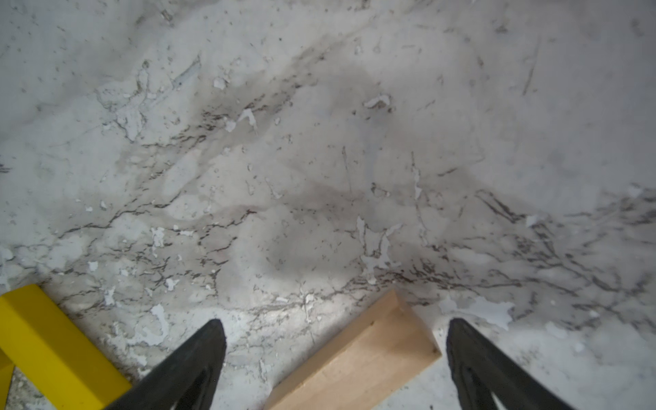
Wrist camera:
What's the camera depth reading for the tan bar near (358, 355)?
10.2 cm
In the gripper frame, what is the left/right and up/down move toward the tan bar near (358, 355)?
1.2 cm to the right and 1.4 cm down
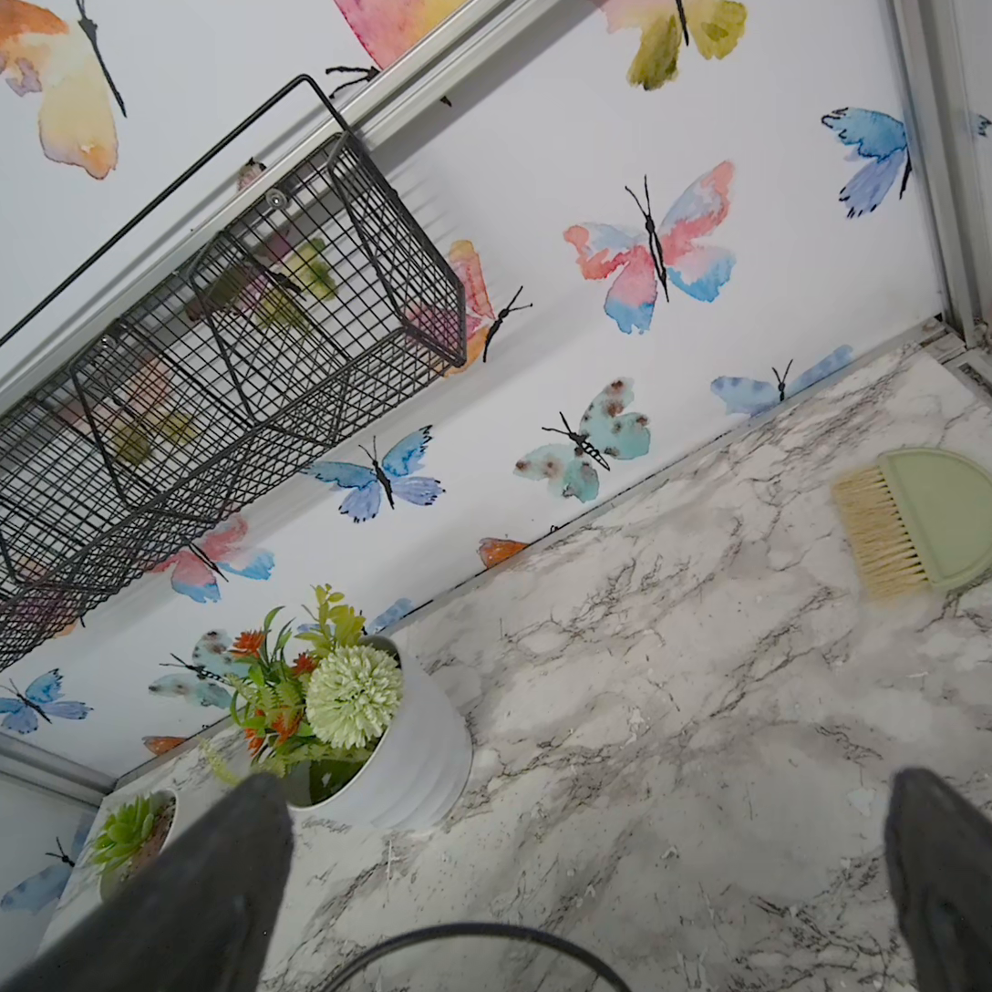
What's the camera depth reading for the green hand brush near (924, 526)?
43.9 cm
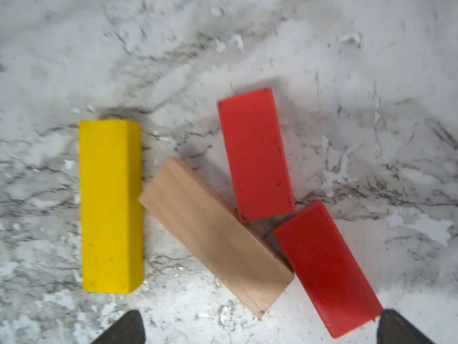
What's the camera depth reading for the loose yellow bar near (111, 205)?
13.4 cm
